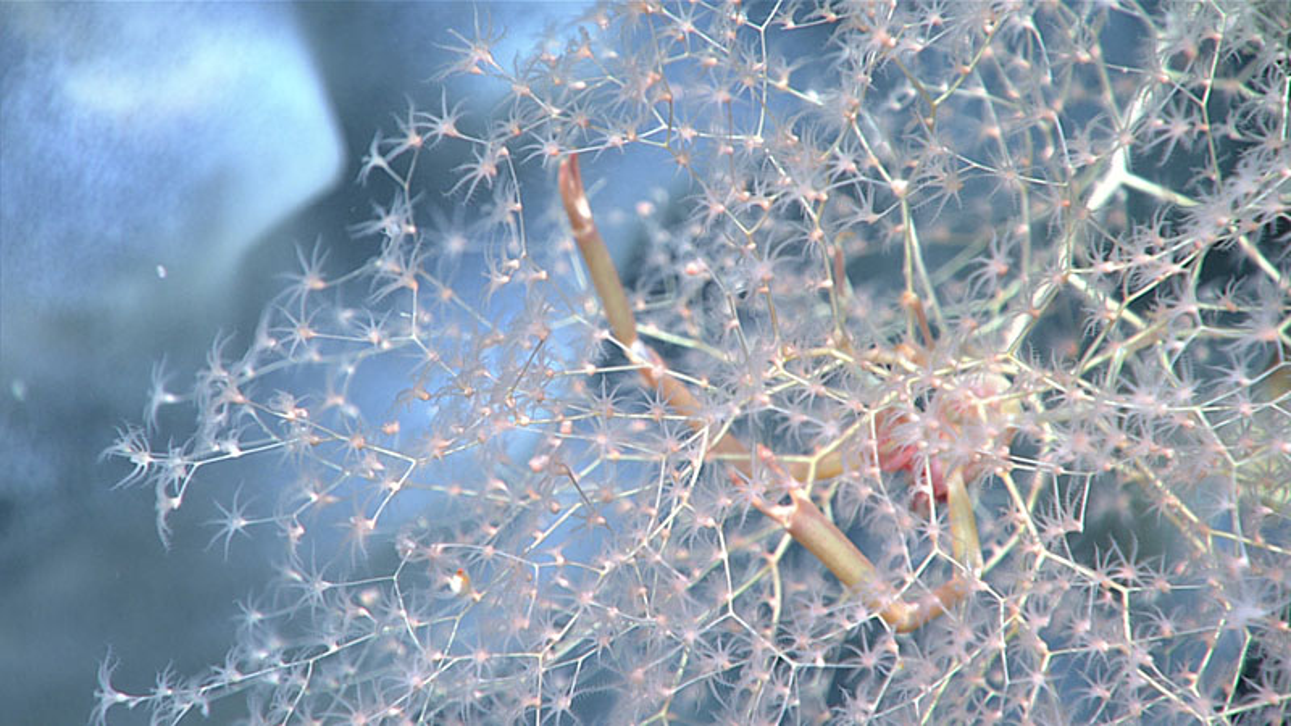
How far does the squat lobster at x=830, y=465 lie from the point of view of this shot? Its depth is about 4.7 in.
